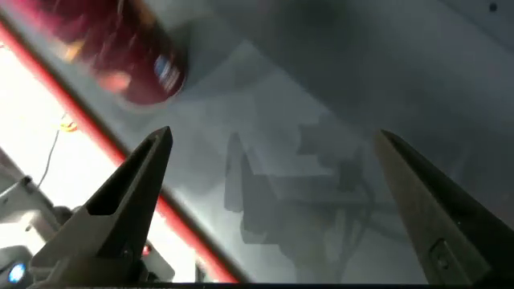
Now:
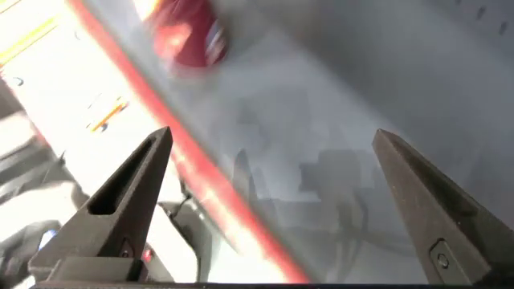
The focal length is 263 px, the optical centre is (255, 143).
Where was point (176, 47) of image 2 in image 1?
[118, 85]
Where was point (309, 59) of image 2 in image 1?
[282, 76]
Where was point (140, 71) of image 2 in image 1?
[88, 108]
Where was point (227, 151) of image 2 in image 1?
[193, 200]
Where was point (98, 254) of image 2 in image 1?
on the gripper
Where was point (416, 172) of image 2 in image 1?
on the gripper
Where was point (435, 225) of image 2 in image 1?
on the gripper
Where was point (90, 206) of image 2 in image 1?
on the gripper
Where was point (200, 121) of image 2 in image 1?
hidden
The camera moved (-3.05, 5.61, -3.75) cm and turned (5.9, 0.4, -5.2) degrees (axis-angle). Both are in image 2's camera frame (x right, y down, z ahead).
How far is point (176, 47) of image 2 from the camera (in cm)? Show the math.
Same point in image 1: (118, 85)
Lens distortion: small
With the camera's turn undone = (118, 85) rotated by (-5.9, -0.4, 5.2) degrees = (123, 101)
Shift in y = 101 - 47 = 54 px
Pixels from centre = 101 - 143 = -42 px
Depth = (focal length × move down - pixels from centre × move ahead) / shift = (263 × 5.61 - (-42) × (-3.75)) / 54 = (1475.43 - 157.5) / 54 = 1317.93 / 54 = 24.4 cm
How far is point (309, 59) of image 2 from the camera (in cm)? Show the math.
Same point in image 1: (282, 76)
Lens distortion: small
With the camera's turn undone = (282, 76) rotated by (-5.9, -0.4, 5.2) degrees = (284, 107)
Shift in y = 107 - 59 = 48 px
Pixels from centre = 107 - 143 = -36 px
Depth = (focal length × move down - pixels from centre × move ahead) / shift = (263 × 5.61 - (-36) × (-3.75)) / 48 = (1475.43 - 135) / 48 = 1340.43 / 48 = 27.9 cm
